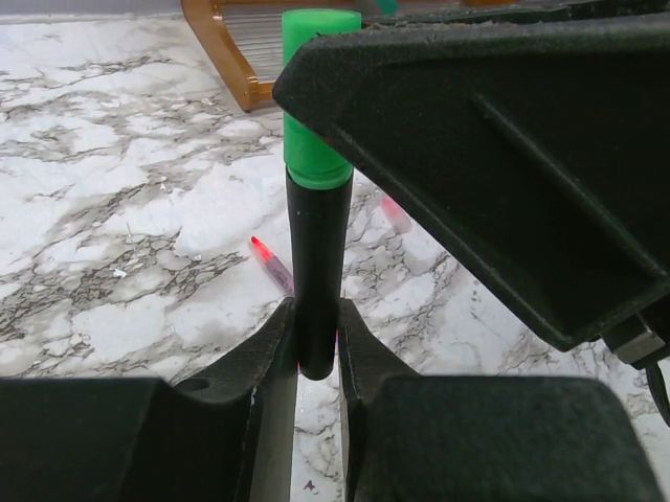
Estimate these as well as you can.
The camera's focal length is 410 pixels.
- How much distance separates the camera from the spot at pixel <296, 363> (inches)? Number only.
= 4.9
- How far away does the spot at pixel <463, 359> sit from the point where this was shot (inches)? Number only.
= 13.1
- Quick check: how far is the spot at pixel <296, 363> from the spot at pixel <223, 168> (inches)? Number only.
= 11.2
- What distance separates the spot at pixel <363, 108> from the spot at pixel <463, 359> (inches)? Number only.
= 11.7
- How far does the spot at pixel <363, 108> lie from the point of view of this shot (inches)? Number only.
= 3.0
